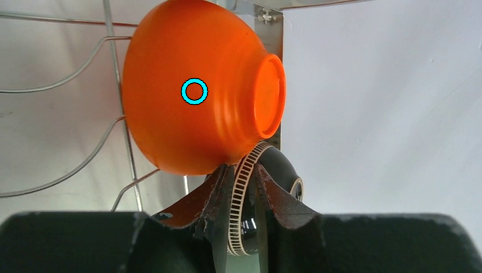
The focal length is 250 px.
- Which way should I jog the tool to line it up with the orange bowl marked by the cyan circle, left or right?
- left
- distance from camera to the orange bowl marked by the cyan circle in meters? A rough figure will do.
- It's about 0.12 meters away.
